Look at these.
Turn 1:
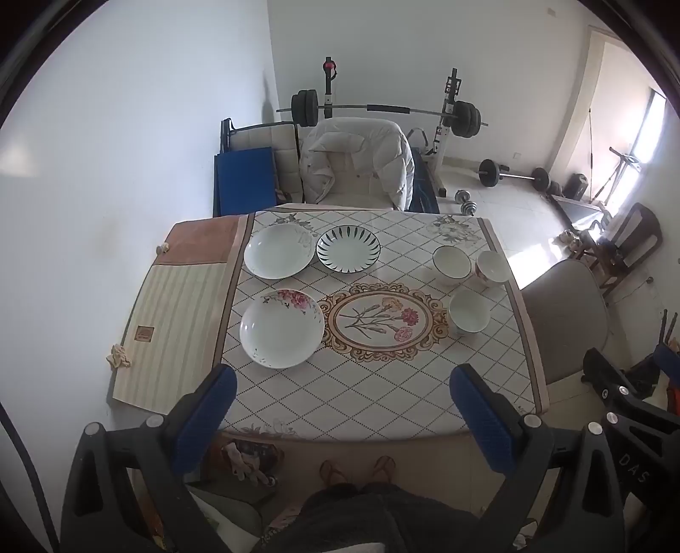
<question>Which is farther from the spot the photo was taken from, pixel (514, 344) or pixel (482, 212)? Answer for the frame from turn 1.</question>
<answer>pixel (482, 212)</answer>
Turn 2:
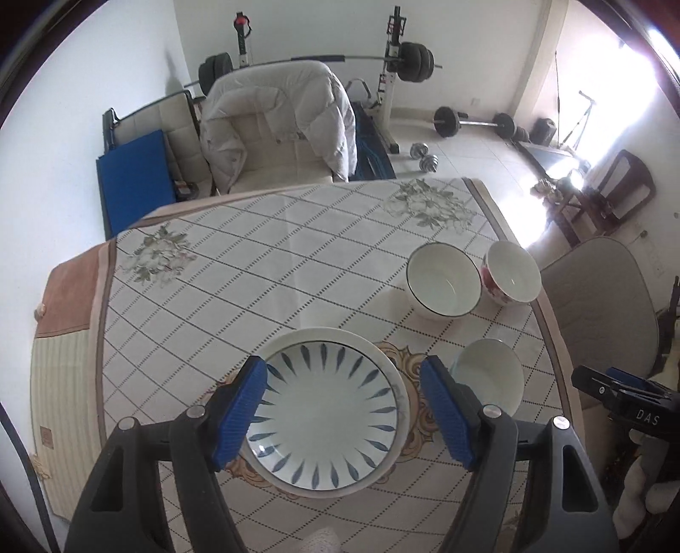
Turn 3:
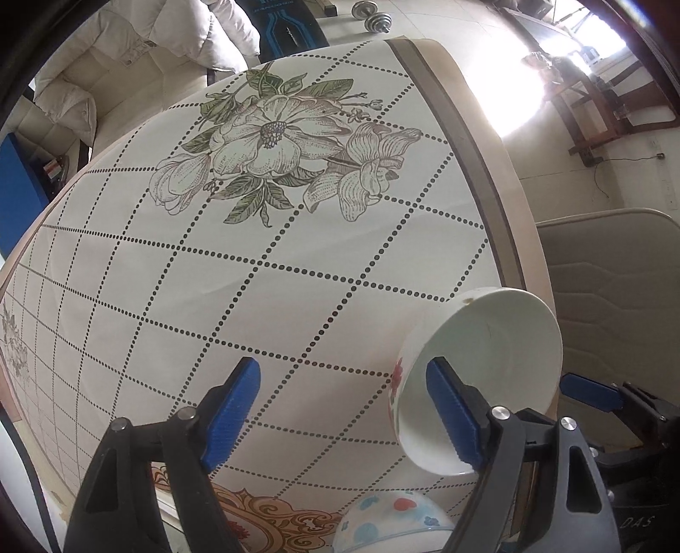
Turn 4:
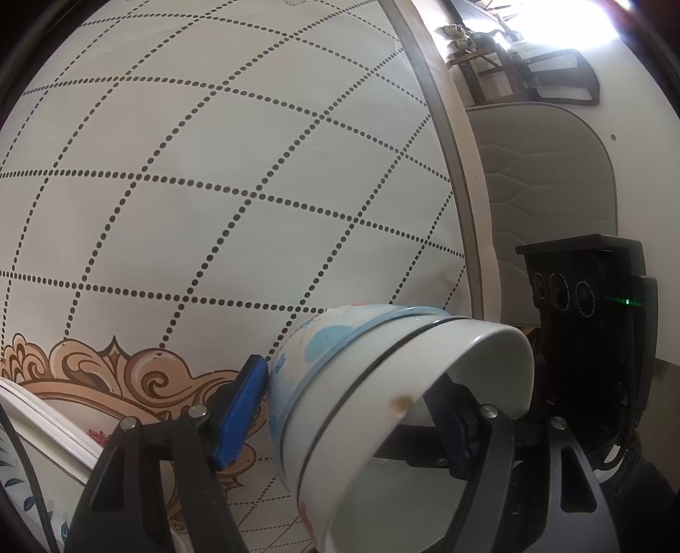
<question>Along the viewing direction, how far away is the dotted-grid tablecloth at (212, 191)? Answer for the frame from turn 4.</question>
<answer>roughly 4.3 in</answer>
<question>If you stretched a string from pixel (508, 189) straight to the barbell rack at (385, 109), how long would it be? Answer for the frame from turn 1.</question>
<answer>roughly 61.2 in</answer>
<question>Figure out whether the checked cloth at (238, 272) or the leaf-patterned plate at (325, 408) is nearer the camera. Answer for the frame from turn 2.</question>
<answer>the leaf-patterned plate</answer>
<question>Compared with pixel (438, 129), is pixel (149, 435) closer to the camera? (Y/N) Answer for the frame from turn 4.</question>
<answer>Y</answer>
